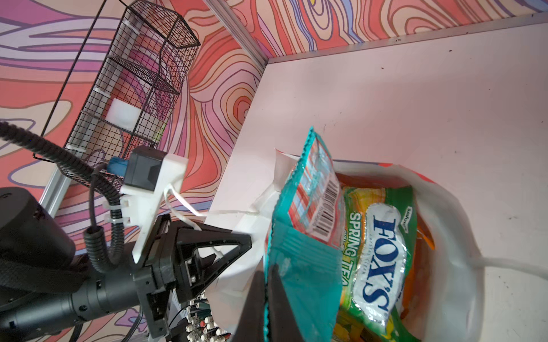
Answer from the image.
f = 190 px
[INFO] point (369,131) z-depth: 0.414 m.
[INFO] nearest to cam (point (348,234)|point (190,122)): Point (348,234).
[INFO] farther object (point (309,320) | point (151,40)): Point (151,40).
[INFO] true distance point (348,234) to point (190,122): 0.570 m.
